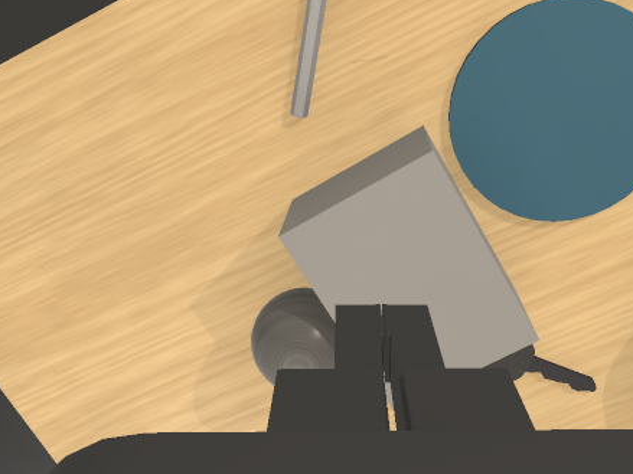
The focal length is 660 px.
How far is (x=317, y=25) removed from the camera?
9.47 inches

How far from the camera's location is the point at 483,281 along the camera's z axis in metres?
0.230

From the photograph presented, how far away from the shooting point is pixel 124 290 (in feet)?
0.957

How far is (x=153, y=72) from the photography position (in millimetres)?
257

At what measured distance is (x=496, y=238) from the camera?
270 mm

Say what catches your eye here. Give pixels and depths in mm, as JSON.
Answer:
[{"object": "ball", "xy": [293, 334], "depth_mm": 249}, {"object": "key", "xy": [545, 369], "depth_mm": 286}, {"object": "coaster", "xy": [563, 108], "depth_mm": 245}, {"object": "block", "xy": [408, 251], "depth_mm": 228}]

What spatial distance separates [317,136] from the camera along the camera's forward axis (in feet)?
0.856

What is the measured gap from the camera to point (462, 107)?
0.248 meters

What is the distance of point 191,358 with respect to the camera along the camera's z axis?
30.1 centimetres
